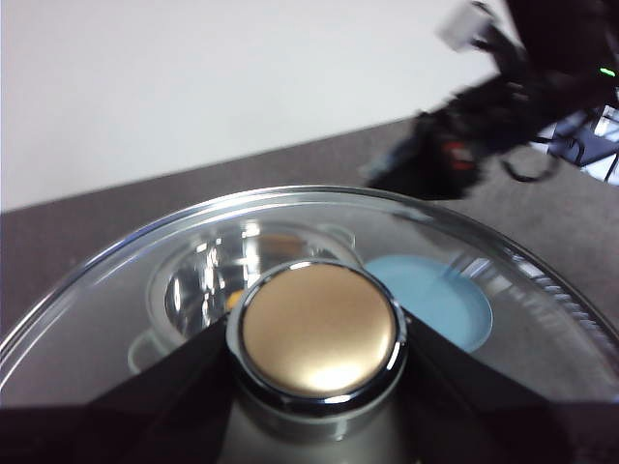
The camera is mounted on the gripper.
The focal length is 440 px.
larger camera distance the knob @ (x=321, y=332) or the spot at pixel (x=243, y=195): The spot at pixel (x=243, y=195)
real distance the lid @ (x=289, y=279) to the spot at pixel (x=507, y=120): 0.330m
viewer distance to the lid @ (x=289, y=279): 0.106m
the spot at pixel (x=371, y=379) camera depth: 0.088m
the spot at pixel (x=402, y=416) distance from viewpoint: 0.108m
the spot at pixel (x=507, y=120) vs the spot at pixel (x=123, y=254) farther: The spot at pixel (x=507, y=120)
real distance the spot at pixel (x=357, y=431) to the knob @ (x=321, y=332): 0.023m
